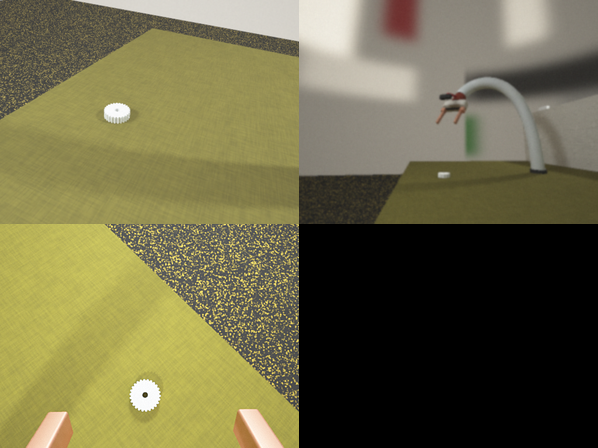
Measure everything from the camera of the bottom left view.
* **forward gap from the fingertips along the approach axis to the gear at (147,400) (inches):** 7.3
